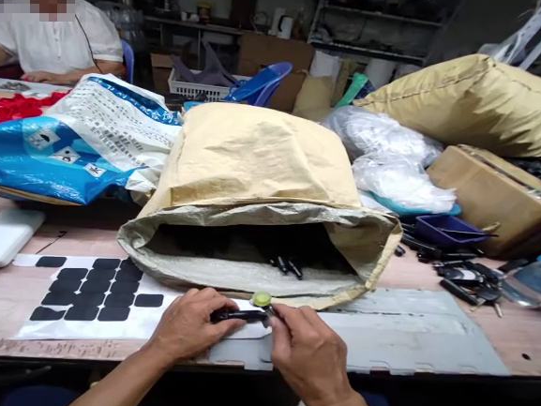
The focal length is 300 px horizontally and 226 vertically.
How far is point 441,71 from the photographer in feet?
2.790

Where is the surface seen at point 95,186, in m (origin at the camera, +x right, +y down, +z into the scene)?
(-0.310, -0.038, 0.510)

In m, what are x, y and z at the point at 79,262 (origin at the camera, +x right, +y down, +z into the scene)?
(-0.316, 0.130, 0.462)

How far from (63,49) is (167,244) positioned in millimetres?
1376

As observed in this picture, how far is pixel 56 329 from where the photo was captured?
0.361 m

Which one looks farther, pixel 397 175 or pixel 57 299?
pixel 397 175

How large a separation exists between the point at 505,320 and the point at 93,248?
2.442ft

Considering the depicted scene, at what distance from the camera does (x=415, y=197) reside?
2.350ft

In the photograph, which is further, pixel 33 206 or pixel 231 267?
pixel 33 206

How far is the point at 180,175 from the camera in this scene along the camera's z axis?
51.3 cm

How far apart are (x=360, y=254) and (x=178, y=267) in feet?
1.041

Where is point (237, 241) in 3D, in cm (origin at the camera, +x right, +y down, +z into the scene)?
(-6.5, 10.0, 55.9)

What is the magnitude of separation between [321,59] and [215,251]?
383.3 cm

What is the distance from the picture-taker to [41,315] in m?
0.376

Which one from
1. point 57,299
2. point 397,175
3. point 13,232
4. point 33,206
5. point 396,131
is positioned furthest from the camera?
point 396,131

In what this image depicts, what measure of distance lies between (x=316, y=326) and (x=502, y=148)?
3.316 feet

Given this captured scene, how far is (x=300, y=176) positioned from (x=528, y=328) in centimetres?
52.9

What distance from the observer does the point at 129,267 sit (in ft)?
1.544

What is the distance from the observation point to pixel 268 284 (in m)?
0.486

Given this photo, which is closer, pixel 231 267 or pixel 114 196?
pixel 231 267

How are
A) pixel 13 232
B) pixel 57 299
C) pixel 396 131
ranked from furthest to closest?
pixel 396 131 > pixel 13 232 > pixel 57 299

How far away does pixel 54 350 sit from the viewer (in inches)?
13.28

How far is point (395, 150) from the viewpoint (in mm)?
889
